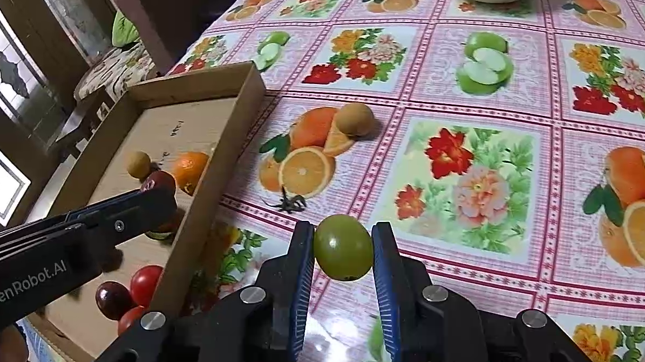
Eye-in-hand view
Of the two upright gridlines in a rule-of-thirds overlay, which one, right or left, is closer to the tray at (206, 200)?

Left

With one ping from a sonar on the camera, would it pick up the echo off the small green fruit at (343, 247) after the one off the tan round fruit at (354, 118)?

No

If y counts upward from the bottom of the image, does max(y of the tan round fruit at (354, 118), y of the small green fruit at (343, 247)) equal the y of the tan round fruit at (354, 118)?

Yes

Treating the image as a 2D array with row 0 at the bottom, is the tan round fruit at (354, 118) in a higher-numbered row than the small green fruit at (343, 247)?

Yes

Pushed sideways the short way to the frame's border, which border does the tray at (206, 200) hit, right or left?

Left

